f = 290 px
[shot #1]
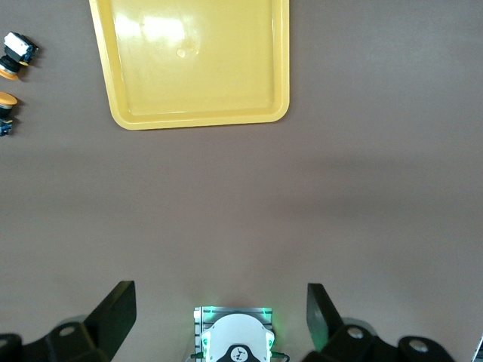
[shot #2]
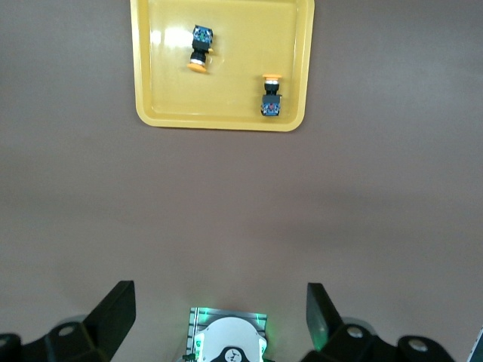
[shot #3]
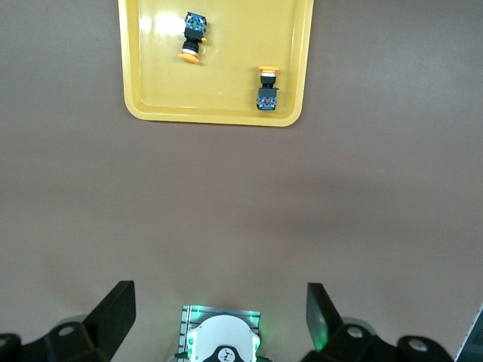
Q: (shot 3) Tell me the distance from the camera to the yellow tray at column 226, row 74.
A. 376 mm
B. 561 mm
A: B.
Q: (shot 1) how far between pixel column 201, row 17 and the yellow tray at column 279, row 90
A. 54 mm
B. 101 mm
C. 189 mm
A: C.
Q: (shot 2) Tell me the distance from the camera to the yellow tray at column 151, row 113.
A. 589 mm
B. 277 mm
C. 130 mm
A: A.
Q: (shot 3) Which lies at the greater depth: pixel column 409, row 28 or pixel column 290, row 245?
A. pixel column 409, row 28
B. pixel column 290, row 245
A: B.
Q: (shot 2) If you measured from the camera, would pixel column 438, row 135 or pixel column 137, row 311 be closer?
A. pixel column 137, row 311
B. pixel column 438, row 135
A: B.
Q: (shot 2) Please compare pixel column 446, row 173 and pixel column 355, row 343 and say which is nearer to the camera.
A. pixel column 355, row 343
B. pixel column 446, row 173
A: A.
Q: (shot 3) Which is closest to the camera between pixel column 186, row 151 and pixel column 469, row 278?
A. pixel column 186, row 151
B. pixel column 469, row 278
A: A.
